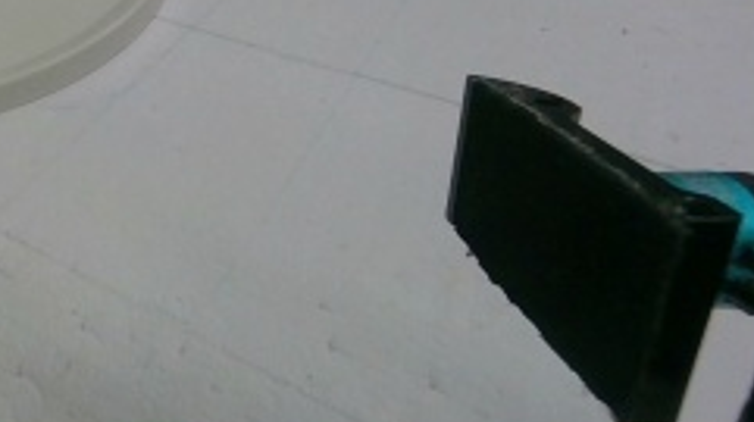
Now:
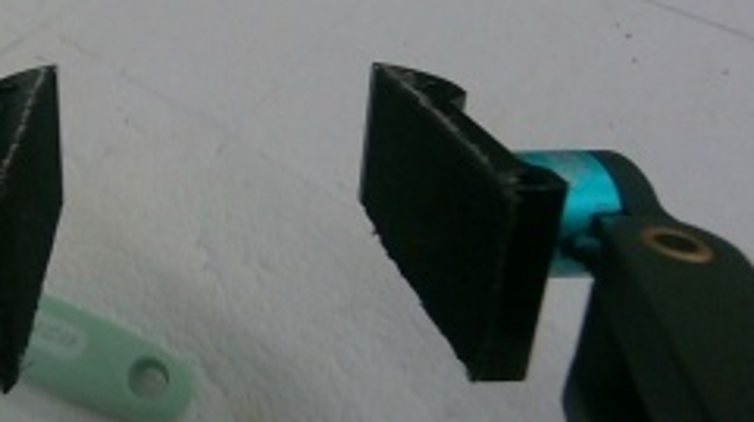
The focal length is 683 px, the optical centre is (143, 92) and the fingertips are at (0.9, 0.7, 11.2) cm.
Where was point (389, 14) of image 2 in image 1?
[330, 174]
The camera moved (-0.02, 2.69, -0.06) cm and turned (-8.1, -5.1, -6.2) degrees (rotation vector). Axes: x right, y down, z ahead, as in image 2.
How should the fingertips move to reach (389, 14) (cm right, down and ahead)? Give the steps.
Same point in image 1: (330, 174)
Lens distortion: small
Without the rotation = (330, 174) rotated by (8.1, 5.1, 6.2) degrees = (390, 102)
Disparity in y = 102 - 14 = 88 px
Pixels from centre = 102 - 92 = 10 px
Depth = (focal length * move down - pixels from centre * move ahead) / disparity = (683 * 2.69 - 10 * (-0.06)) / 88 = (1837.27 - (-0.6)) / 88 = 1837.87 / 88 = 20.9 cm
Right of the camera = (x - centre x) * depth / focal length = (389 - 143) * 20.9 / 683 = 7.5 cm
Down from the camera = (y - centre y) * depth / focal length = (14 - 92) * 20.9 / 683 = -2.4 cm
From the fingertips = (right, down, depth) - fingertips = (7.5, -2.4, 20.9) - (0.9, 0.7, 11.2) = (6.6, -3.1, 9.7) cm
Would the fingertips close on that exact spot? no
